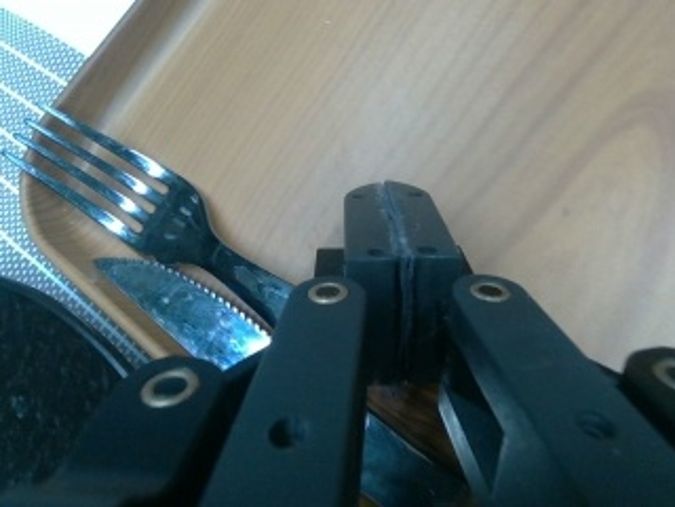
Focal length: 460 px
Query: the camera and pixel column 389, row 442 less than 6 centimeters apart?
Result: no
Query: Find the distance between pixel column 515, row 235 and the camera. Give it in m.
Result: about 0.103 meters
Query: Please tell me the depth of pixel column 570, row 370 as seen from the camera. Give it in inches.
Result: about 2.3 inches
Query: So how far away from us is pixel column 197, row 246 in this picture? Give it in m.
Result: about 0.120 meters
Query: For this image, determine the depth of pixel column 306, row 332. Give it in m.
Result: about 0.068 meters
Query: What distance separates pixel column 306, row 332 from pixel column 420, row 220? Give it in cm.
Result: about 3.7 centimeters
